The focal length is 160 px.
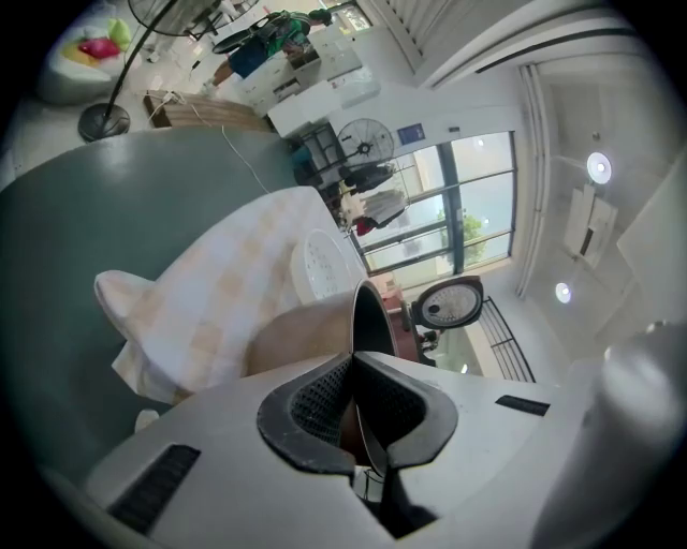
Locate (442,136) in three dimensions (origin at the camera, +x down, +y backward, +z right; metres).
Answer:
(-2.421, -2.131, 1.648)

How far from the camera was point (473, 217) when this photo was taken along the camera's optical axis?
10.663ft

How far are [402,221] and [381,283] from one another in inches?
62.44

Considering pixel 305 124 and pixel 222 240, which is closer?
pixel 222 240

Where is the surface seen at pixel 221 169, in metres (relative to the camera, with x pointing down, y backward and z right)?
(-0.779, -0.913, -0.961)

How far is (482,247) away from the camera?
12.321 ft

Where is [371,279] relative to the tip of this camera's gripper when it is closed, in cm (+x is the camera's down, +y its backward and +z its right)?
(11.4, -424.9, 59.9)

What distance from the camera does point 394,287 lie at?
3391 mm

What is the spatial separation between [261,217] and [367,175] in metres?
2.675

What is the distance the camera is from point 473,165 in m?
2.504

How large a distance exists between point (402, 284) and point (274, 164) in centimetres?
431.1

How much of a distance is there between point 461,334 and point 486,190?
14.025ft

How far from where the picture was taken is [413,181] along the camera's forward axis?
2922 millimetres

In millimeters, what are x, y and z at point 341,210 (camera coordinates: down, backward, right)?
(-1175, -2934, -143)

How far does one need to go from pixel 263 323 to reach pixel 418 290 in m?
4.905

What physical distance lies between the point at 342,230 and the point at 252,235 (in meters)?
2.850

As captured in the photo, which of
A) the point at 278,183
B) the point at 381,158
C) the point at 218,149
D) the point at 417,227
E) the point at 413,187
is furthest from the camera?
the point at 417,227

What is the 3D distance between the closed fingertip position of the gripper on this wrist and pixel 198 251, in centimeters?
22.4

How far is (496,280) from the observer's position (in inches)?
159.78

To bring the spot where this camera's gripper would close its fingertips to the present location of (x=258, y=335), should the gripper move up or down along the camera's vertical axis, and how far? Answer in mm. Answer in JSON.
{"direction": "down", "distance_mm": 35}

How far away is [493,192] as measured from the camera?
2794 millimetres

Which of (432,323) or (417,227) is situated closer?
(432,323)

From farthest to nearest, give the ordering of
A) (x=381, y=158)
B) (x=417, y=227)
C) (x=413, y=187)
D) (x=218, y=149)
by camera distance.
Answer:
(x=417, y=227), (x=413, y=187), (x=381, y=158), (x=218, y=149)

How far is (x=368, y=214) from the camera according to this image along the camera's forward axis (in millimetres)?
2915

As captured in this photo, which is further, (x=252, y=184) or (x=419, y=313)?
(x=252, y=184)

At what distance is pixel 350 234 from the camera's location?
3545mm

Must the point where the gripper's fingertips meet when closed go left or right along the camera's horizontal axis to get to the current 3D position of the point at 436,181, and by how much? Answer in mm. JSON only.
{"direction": "right", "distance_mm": 1781}
